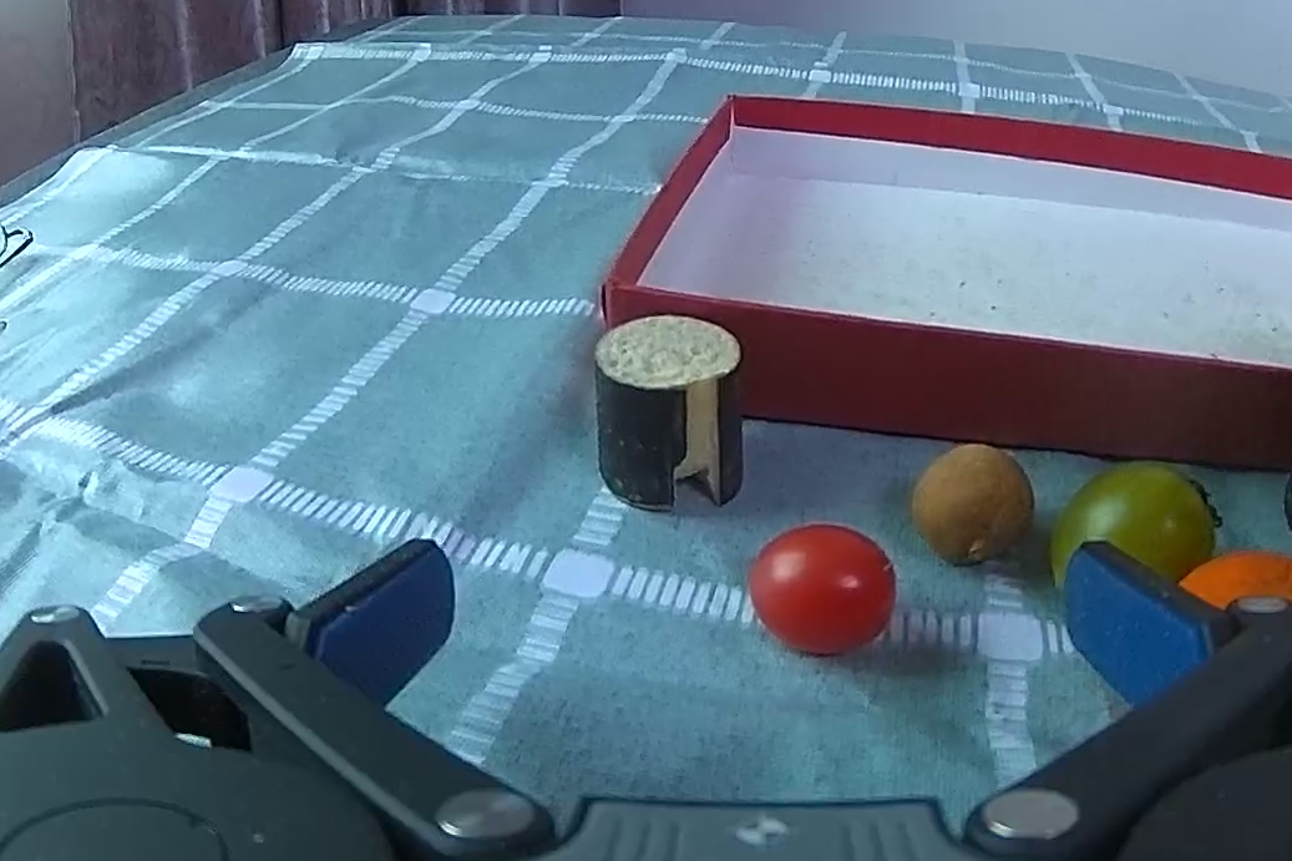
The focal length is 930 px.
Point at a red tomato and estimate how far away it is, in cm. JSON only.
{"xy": [824, 582], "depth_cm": 16.7}
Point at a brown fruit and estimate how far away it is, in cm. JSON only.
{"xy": [976, 499], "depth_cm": 19.0}
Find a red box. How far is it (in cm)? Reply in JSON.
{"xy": [927, 273], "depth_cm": 31.7}
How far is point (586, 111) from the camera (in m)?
0.474
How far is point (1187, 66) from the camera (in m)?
1.084
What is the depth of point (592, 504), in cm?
21.0
